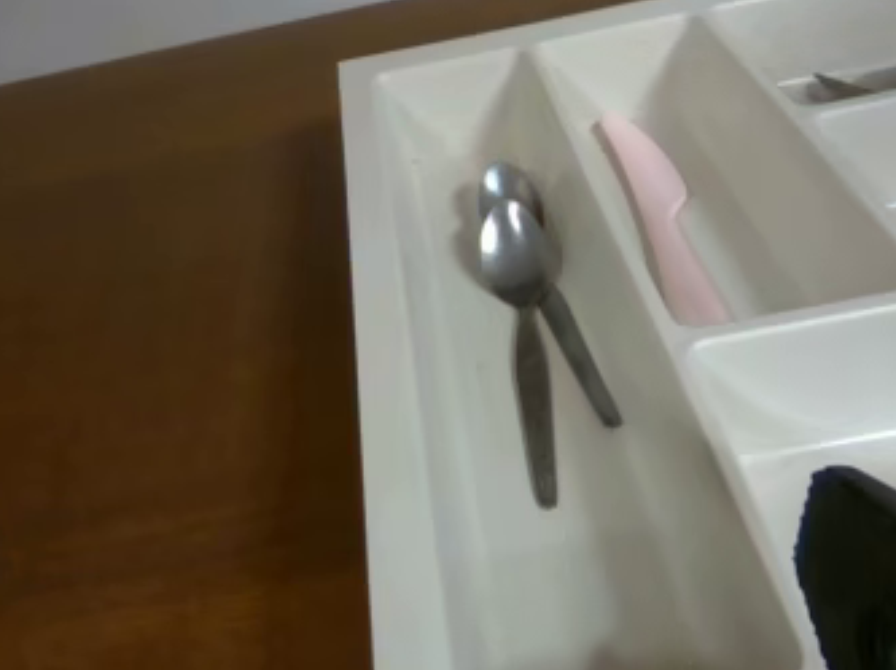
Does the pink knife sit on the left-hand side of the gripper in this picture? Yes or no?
No

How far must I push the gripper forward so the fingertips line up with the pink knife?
28.4 centimetres

